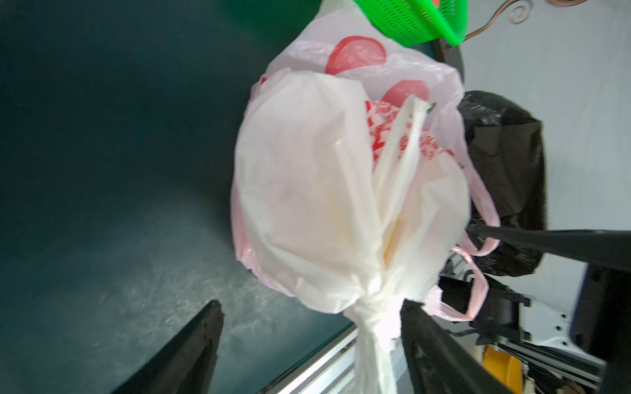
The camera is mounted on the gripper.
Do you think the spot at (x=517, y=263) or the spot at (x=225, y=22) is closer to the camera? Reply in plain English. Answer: Looks like the spot at (x=225, y=22).
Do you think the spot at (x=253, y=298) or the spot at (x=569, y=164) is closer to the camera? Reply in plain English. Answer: Looks like the spot at (x=253, y=298).
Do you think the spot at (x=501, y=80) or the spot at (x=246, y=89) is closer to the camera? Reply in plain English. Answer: Looks like the spot at (x=246, y=89).
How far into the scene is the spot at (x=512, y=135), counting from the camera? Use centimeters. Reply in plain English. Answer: I'd say 37.7 centimetres.
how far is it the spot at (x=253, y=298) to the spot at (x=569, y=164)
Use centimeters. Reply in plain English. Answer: Roughly 74.0 centimetres.
